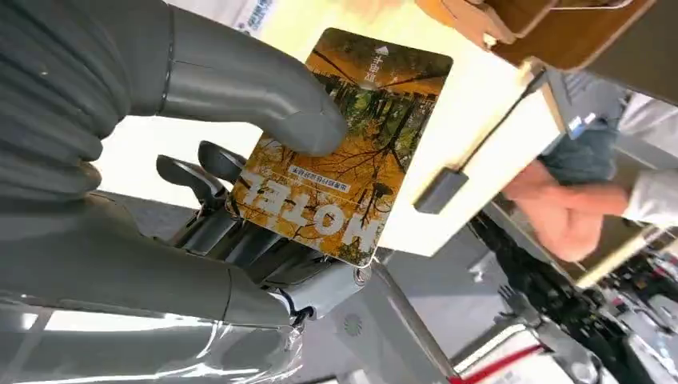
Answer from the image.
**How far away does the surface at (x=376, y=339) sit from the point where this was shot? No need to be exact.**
Estimated at 135 cm.

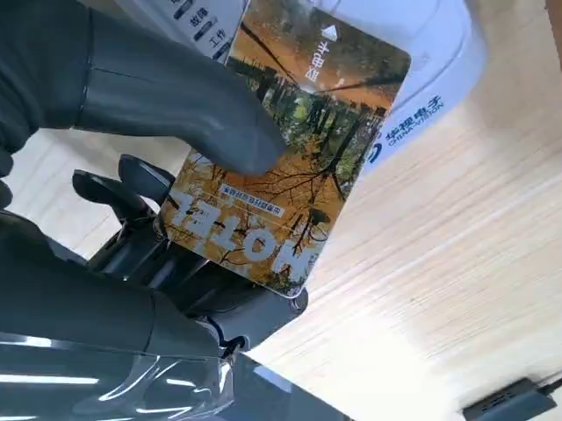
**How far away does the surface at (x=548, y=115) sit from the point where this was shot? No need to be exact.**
Estimated at 20 cm.

